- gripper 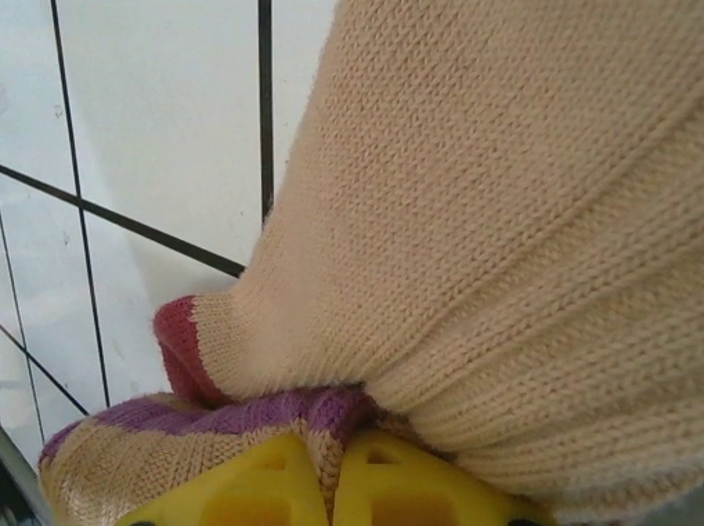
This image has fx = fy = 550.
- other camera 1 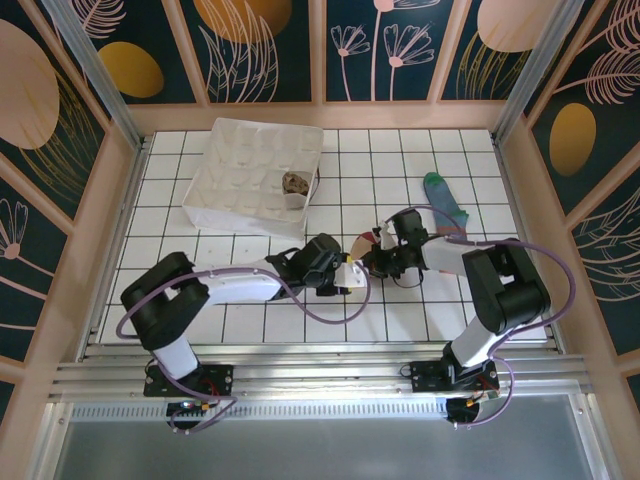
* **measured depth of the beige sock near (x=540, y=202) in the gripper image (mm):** 63
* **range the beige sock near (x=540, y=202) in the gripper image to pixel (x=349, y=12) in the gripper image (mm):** 36
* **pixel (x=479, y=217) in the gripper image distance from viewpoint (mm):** 67
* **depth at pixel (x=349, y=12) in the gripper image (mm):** 73
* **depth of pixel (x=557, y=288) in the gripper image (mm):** 63
